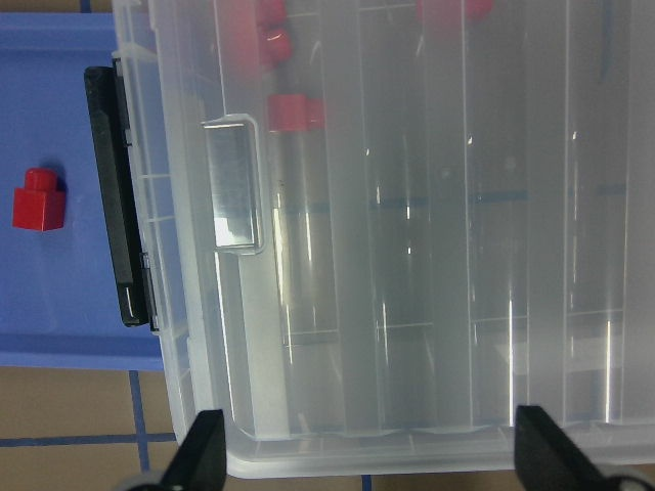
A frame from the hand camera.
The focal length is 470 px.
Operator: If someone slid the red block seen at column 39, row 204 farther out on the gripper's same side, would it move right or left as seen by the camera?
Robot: left
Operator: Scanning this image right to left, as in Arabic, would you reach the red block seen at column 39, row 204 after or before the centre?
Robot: after
